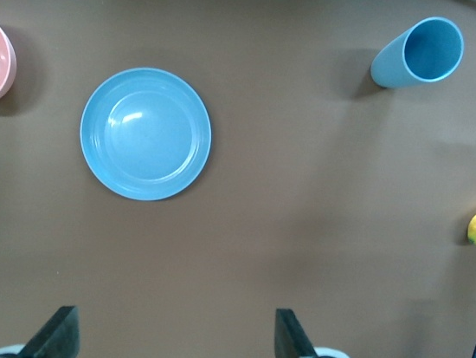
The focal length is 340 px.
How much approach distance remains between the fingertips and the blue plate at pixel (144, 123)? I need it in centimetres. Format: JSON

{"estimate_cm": 38}

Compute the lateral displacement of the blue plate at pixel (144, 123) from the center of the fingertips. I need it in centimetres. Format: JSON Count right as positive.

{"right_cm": -8}

